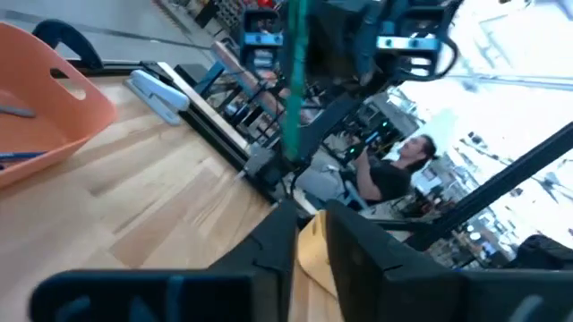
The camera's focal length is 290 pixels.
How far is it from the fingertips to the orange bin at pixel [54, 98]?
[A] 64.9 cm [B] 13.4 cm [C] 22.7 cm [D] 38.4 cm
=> [D]
